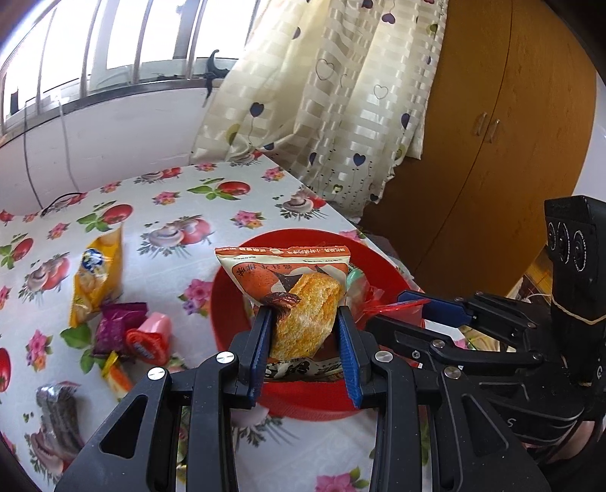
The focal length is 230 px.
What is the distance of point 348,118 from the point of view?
68.3cm

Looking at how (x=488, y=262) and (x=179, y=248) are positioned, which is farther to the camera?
(x=488, y=262)

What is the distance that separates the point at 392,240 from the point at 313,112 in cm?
74.3

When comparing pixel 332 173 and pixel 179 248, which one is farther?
pixel 332 173

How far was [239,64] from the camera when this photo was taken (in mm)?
389

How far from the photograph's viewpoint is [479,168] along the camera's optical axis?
0.619 metres

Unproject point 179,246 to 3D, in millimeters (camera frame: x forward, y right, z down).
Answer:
(297, -172, -10)

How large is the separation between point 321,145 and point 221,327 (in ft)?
2.238

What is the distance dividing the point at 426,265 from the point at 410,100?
0.690 metres

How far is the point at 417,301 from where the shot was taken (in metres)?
0.140

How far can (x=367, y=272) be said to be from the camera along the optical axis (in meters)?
0.303

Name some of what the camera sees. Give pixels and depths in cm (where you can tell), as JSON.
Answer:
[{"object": "dark striped packet", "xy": [61, 420]}, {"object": "yellow packet", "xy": [97, 276]}, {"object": "orange-and-white snack packet", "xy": [292, 288], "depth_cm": 11.0}, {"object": "purple packet", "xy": [117, 326], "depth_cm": 15.8}, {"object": "red bowl", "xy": [227, 303], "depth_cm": 21.7}, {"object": "desk", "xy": [159, 235], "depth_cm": 30.5}]

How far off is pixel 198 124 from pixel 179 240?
37.4 centimetres

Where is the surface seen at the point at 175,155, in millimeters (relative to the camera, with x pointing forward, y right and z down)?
(502, -327, -257)

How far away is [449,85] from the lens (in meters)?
0.569

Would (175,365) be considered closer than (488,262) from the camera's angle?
Yes

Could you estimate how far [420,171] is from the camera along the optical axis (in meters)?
0.817

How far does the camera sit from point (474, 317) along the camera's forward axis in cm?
12.9
